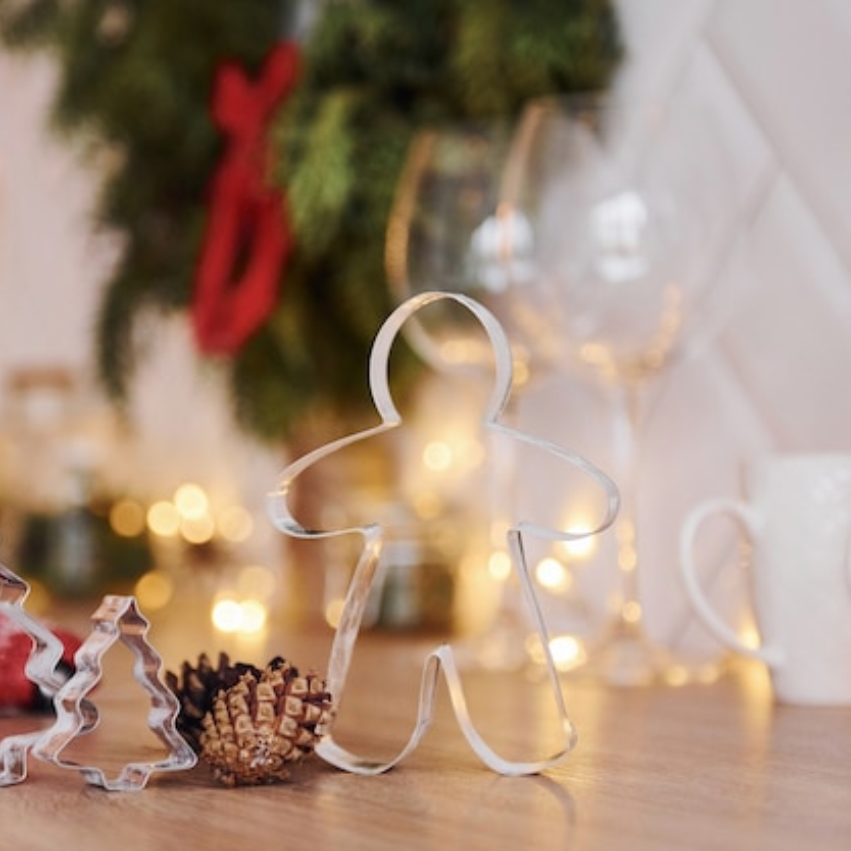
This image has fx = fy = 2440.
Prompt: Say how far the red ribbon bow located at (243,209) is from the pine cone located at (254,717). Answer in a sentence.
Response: My estimate is 19.0 in.

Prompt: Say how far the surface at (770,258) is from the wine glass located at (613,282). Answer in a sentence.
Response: My estimate is 2.5 in.

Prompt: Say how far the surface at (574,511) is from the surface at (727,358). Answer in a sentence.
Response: My estimate is 4.9 in.

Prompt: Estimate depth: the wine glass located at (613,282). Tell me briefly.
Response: 36.7 in, roughly.

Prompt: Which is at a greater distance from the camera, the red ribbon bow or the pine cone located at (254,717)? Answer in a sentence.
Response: The red ribbon bow is further.

